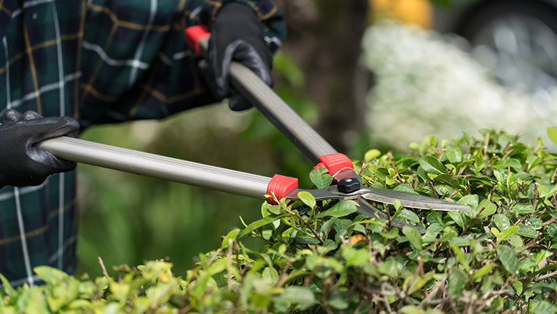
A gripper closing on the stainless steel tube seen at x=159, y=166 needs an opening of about 2.6 cm.
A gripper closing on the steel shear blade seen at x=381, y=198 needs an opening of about 3.2 cm.
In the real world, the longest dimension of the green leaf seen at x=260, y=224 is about 5.3 cm.
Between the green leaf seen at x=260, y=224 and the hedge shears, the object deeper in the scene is the hedge shears.
